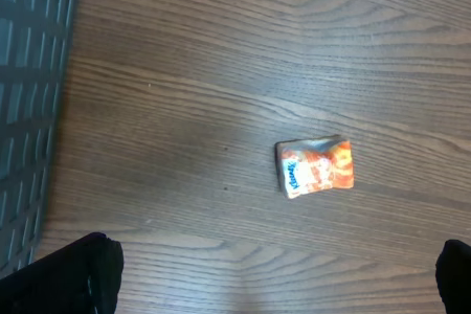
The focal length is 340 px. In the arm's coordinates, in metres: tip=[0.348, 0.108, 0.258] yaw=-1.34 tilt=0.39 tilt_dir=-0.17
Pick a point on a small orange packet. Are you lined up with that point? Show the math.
Small orange packet: pixel (314, 162)
Going straight down, the gripper lands at: (235, 140)
Gap right in the picture ≈ 0.078 m
Gap up in the picture ≈ -0.019 m
Picture right, in the arm's axes = (cos(yaw), sin(yaw)) = (cos(-1.34), sin(-1.34)) = (0.229, -0.973)
Picture up, in the arm's axes = (-sin(yaw), cos(yaw)) = (0.973, 0.229)
Move = gap right * picture right + gap up * picture up = 0.078 * (0.229, -0.973) + (-0.019) * (0.973, 0.229) = (-0.001, -0.080) m
Target = tip + move = (0.348, 0.108) + (-0.001, -0.080) = (0.347, 0.028) m
Distance to move = sqrt((-0.001)^2 + (-0.080)^2) = 0.080 m
Lined up (within 0.02 m)? 0.080 >= 0.02, so no
